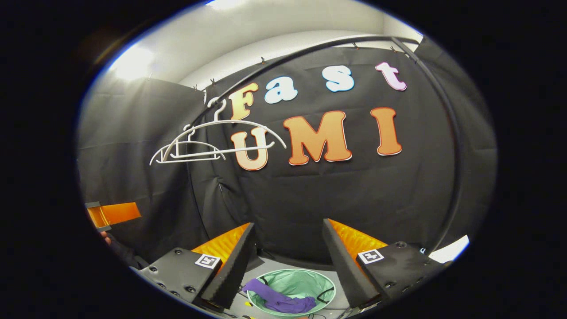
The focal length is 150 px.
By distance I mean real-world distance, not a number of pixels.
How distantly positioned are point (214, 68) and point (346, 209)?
92.47 inches

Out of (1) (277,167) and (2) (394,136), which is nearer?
(2) (394,136)

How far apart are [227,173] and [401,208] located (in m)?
1.305

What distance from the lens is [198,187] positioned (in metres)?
0.954

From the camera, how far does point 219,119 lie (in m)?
1.080

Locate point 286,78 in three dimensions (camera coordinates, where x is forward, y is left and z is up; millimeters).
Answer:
(849, -12, 679)

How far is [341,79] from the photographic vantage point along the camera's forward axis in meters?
0.708

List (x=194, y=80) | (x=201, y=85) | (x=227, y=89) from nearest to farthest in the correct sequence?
1. (x=227, y=89)
2. (x=201, y=85)
3. (x=194, y=80)

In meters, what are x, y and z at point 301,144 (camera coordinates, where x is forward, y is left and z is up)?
(0.841, -0.103, 0.126)

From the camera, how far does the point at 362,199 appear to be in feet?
2.367

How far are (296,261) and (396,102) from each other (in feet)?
4.823

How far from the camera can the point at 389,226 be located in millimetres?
636

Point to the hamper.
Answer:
(310, 283)

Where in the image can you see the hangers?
[212,141]

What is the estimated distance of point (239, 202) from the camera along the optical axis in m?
1.096

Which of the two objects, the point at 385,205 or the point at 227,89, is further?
the point at 227,89

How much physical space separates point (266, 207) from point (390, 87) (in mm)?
1271

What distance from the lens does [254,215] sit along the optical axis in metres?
1.025

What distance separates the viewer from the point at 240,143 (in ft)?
3.352

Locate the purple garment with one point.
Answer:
(279, 301)
